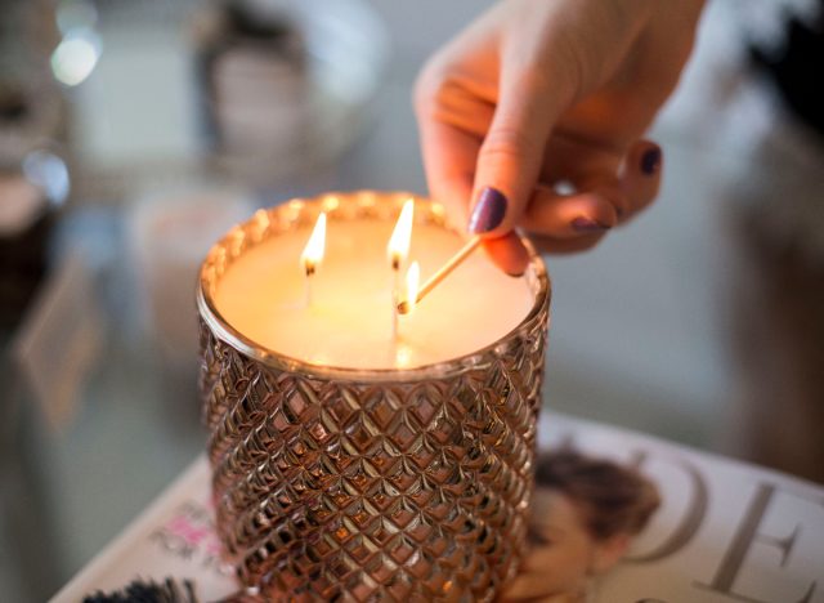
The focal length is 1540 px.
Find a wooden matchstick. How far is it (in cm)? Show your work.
Location: (440, 273)
Endpoints: (399, 313), (479, 237)
Size in the image = sqrt((479 - 399)^2 + (313 - 237)^2) = 110 px
True size ≈ 3.3 cm
Distance = focal length * true size / size in the image = 1540 * 3.3 / 110 = 46.2 cm
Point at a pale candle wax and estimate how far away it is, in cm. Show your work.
Location: (367, 299)
Endpoints: (215, 294), (532, 304)
Size in the image = sqrt((532 - 215)^2 + (304 - 294)^2) = 317 px
True size ≈ 9.6 cm
Distance = focal length * true size / size in the image = 1540 * 9.6 / 317 = 46.6 cm
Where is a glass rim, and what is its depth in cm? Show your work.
Location: (363, 374)
Endpoints: (198, 312), (549, 309)
Size in the image = sqrt((549 - 198)^2 + (312 - 309)^2) = 351 px
True size ≈ 9.5 cm
Distance = focal length * true size / size in the image = 1540 * 9.5 / 351 = 41.7 cm
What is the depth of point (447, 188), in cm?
50.5
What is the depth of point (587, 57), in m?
0.509
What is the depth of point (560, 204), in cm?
48.5
